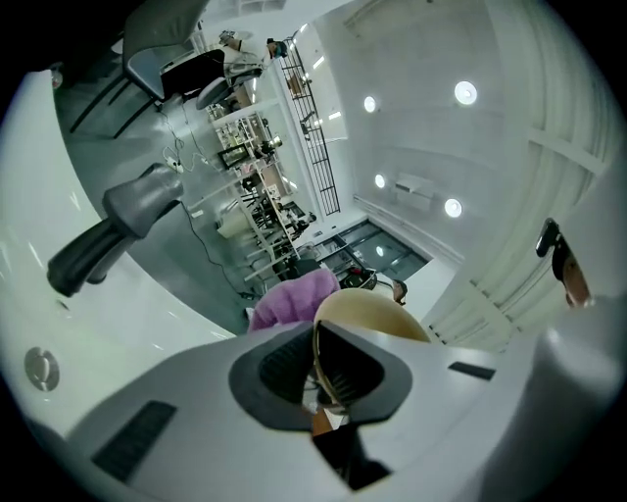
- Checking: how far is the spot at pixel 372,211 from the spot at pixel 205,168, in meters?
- 5.873 m or so.
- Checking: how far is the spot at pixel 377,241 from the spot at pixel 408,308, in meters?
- 2.881 m or so.
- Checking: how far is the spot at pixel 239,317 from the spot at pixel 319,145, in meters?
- 5.756 m or so.
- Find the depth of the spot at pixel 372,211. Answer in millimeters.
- The camera is 5907 mm from the spot at pixel 372,211.
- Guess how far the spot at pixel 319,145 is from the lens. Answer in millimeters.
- Maybe 4767 mm.
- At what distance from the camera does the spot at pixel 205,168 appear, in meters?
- Somewhere near 1.726 m.
